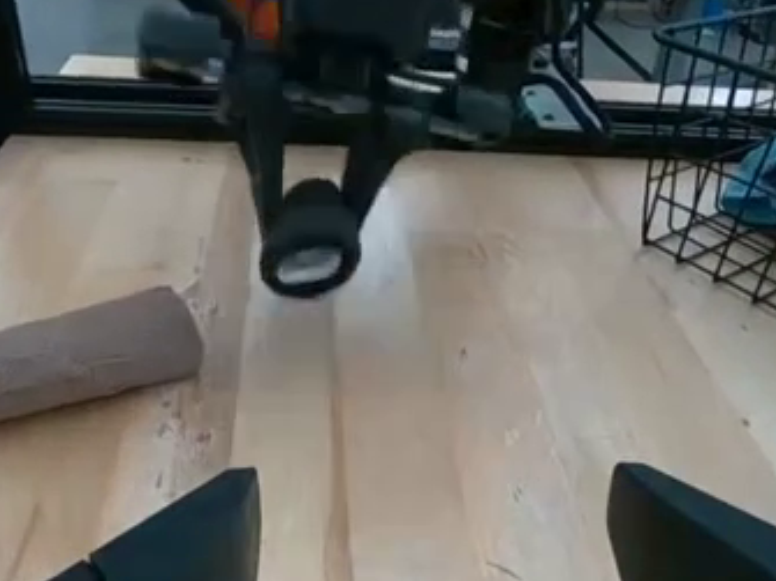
<question>fingertips to the brown roll, forward component along the approach axis only?</question>
<answer>0.203 metres.</answer>
<question>How far is the brown roll displaced sideways from the gripper fingers?</question>
<answer>Left by 0.125 metres.</answer>
